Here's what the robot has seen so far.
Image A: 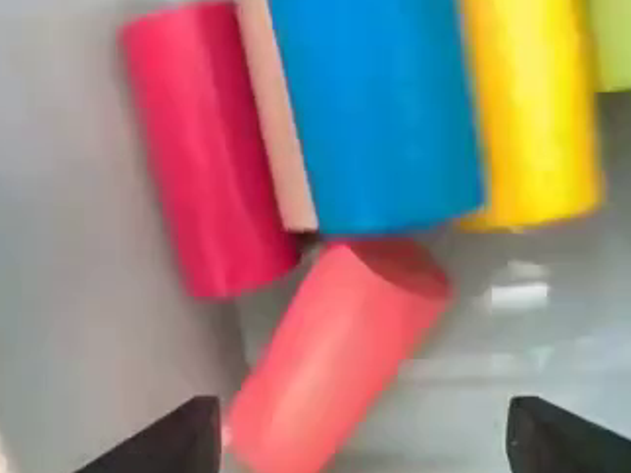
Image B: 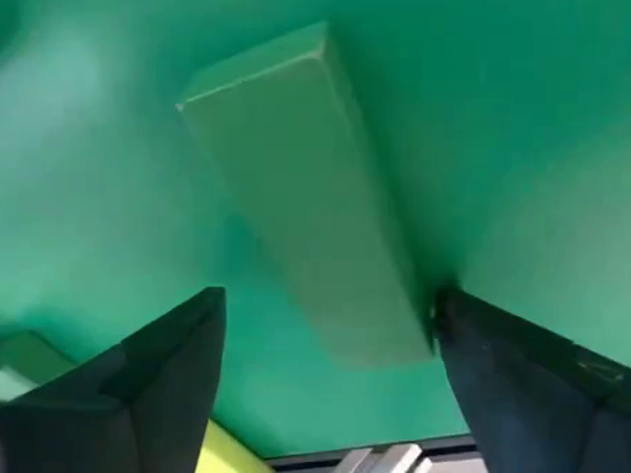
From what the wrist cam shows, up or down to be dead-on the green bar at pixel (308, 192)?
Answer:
That's a move up.
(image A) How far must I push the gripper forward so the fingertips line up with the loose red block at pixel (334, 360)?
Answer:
About 0.029 m.
